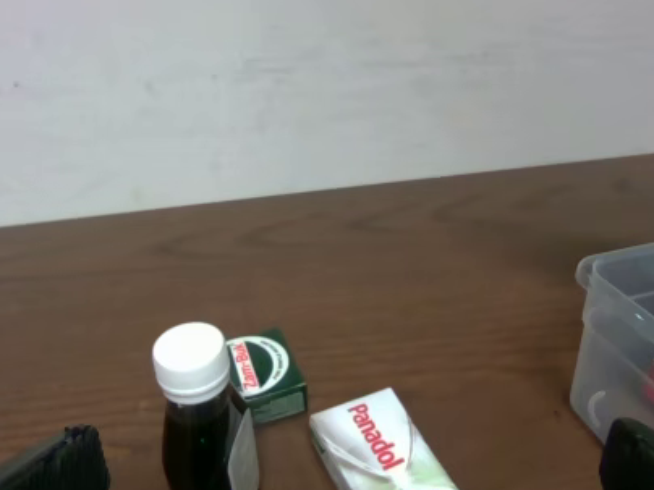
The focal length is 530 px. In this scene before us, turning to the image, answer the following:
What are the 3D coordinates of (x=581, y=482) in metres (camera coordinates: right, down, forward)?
(0.136, 0.127, 0.271)

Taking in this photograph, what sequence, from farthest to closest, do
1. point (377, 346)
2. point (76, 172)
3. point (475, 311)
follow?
point (76, 172), point (475, 311), point (377, 346)

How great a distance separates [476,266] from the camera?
0.471m

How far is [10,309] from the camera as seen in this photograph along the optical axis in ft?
1.438

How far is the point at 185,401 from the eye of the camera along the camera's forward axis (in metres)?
0.207

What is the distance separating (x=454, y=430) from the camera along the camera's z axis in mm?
306

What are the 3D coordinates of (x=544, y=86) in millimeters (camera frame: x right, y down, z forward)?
(262, -191, 629)

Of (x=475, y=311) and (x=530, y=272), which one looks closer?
(x=475, y=311)

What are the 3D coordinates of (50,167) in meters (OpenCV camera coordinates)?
(-0.290, -0.081, 0.562)

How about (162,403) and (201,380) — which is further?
(162,403)

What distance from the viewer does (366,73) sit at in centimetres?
58.1

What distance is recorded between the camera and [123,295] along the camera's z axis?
1.482 ft

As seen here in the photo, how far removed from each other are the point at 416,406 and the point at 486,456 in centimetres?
5.2

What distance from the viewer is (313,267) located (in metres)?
0.478

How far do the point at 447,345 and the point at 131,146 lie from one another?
1.292ft

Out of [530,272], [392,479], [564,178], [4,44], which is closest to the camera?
[392,479]

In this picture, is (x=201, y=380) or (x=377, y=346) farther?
(x=377, y=346)

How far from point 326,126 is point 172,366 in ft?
1.443

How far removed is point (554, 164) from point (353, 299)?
402mm

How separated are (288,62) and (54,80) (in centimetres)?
23.2

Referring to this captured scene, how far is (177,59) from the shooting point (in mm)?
538

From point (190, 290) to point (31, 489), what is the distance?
38.6cm

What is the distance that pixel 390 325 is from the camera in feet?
1.305
